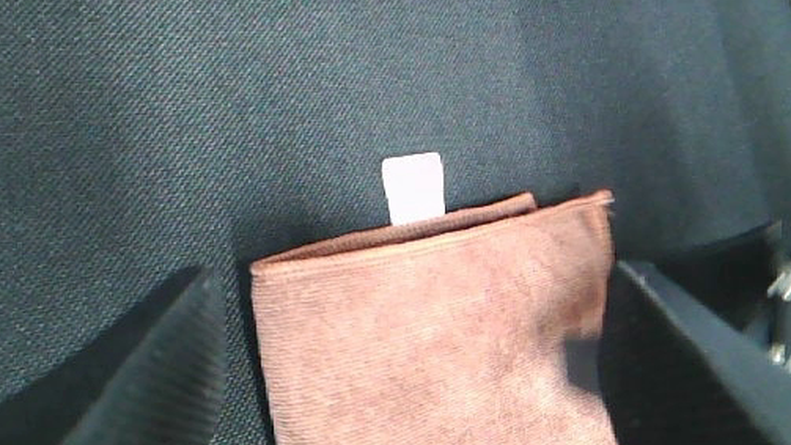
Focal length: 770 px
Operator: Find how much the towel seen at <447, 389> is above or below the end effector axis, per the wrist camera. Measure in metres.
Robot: Looking through the wrist camera, the vertical separation between the gripper's forward line and the towel seen at <447, 389> is 0.13m down.
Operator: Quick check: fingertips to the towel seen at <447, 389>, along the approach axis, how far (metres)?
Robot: The along-axis distance from the fingertips to the towel seen at <447, 389> works out to 0.14m.
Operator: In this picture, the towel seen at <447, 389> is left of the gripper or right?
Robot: Compared with the jaws, the towel seen at <447, 389> is off to the right.
